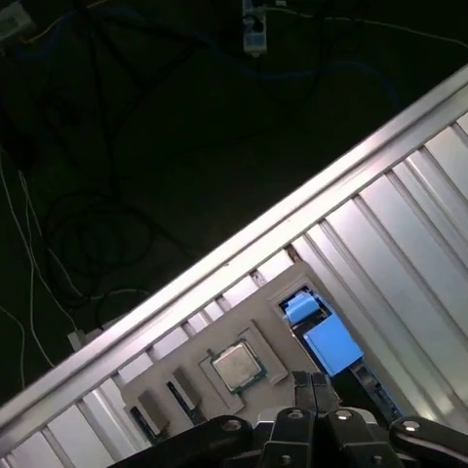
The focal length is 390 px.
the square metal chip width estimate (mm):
33
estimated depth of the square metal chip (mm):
336
